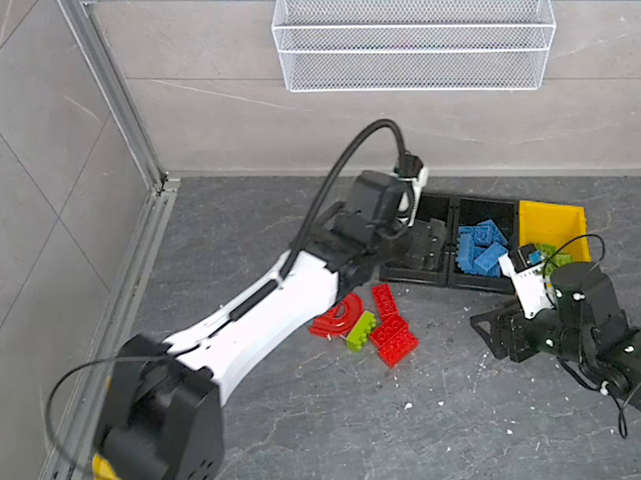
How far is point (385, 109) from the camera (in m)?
1.143
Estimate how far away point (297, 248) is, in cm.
59.1
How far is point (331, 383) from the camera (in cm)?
93.1
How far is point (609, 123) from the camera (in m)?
1.176
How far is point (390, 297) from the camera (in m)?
1.024
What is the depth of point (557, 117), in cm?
116.2
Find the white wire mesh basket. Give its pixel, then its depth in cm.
(361, 35), 91.9 cm
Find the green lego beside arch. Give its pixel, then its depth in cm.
(364, 326), 97.1 cm
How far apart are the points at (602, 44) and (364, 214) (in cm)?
63.5
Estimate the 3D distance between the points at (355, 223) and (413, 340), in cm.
37.2
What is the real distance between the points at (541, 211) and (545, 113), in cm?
21.0
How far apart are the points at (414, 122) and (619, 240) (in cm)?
47.0
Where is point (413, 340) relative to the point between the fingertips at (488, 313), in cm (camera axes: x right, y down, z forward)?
-10.9, 6.4, 12.1
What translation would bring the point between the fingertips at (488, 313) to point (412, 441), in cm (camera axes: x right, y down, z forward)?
-11.3, 19.9, 2.2
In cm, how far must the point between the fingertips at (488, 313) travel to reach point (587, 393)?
23.4
